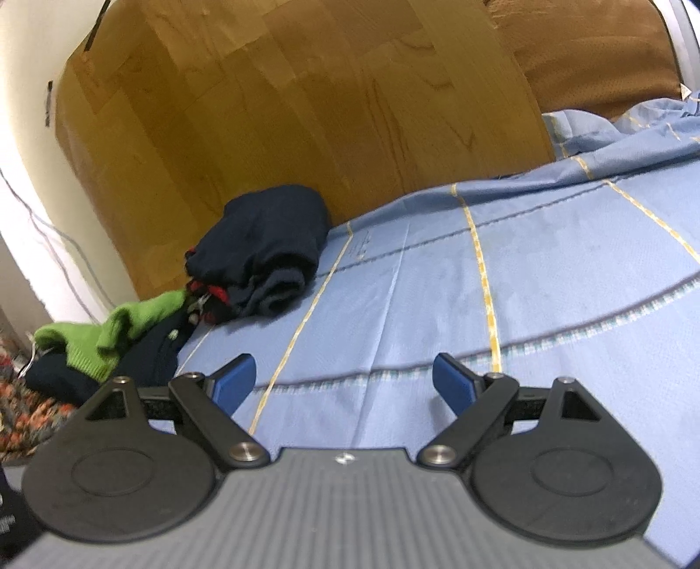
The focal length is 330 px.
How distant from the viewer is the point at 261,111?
393 millimetres

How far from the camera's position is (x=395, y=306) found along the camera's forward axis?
0.278 meters

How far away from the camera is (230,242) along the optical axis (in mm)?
388

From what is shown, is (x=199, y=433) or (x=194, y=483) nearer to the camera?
(x=194, y=483)

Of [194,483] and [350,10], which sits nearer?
[194,483]

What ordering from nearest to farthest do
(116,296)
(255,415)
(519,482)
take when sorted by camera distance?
(519,482)
(255,415)
(116,296)

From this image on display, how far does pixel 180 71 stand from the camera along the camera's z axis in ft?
1.178

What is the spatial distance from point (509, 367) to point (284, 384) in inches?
6.71

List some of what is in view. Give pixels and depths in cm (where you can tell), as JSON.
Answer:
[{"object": "headboard", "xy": [285, 110], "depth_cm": 39.2}, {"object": "green knit", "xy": [118, 333]}, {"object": "striped sheet", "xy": [438, 285], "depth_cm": 27.7}]

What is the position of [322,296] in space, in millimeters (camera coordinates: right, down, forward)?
(-29, 7, 362)

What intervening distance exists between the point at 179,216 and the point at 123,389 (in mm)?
487

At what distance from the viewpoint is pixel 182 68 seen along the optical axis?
1.171 ft

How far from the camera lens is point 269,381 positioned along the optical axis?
0.870ft

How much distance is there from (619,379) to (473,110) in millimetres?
375

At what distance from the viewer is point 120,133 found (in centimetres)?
40.5

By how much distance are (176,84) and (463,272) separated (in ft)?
1.572

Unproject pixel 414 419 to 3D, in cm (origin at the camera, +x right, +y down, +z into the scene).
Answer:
(3.6, 7.2, 16.9)

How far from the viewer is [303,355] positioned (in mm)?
280
